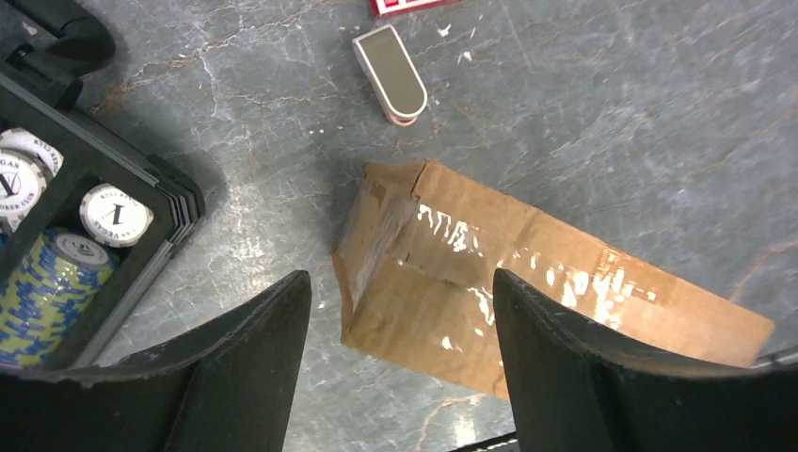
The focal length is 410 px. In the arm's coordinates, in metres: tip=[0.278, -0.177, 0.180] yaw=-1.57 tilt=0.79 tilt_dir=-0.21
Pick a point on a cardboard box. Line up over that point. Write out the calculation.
Cardboard box: pixel (436, 230)
Going straight down, the gripper lands at: (399, 277)
Offset right in the image ≈ 0.014 m
Offset up in the image ≈ 0.017 m
Image right, in the arm's axes = (cos(yaw), sin(yaw)) = (cos(-1.57), sin(-1.57)) = (0.001, -1.000)
Image up, in the arm's axes = (-sin(yaw), cos(yaw)) = (1.000, 0.001)
Move = offset right · image right + offset up · image up = 0.014 · (0.001, -1.000) + 0.017 · (1.000, 0.001) = (0.017, -0.014) m
Goal = tip + move = (0.278, -0.177) + (0.017, -0.014) = (0.295, -0.191) m
Distance to move = √(0.017² + (-0.014)²) = 0.022 m
Already lined up (within 0.02 m)? 0.022 ≥ 0.02, so no
